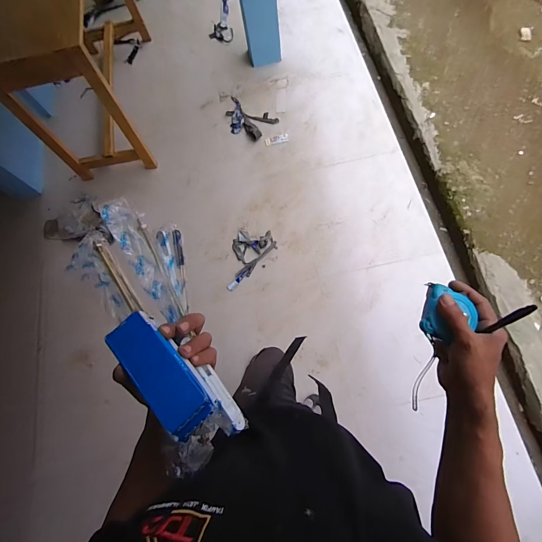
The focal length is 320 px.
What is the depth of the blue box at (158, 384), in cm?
37.4
